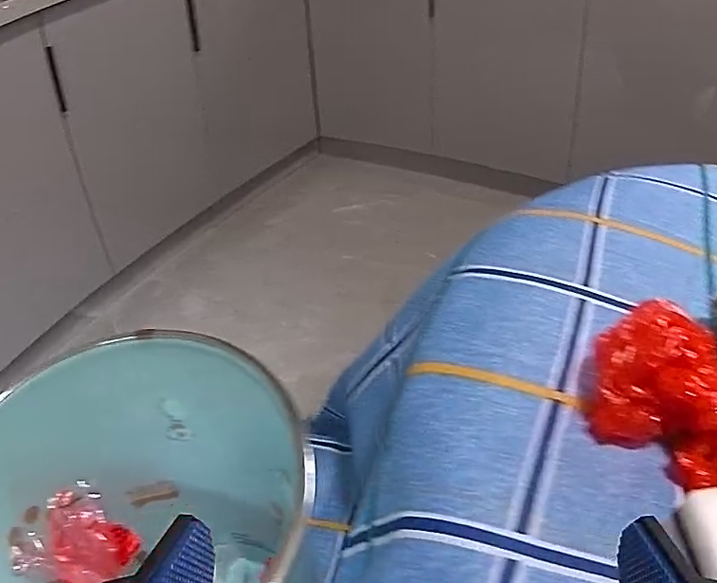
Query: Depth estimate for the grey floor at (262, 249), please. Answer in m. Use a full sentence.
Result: Along the camera's viewing axis, the grey floor at (262, 249) is 1.5 m out.
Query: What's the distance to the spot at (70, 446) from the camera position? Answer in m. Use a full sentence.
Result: Measured from the camera, the spot at (70, 446) is 0.3 m away.
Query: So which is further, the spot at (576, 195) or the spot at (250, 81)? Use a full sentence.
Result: As for the spot at (576, 195) and the spot at (250, 81), the farther away is the spot at (250, 81).
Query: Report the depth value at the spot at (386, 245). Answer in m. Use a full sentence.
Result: The photo places the spot at (386, 245) at a depth of 1.5 m.
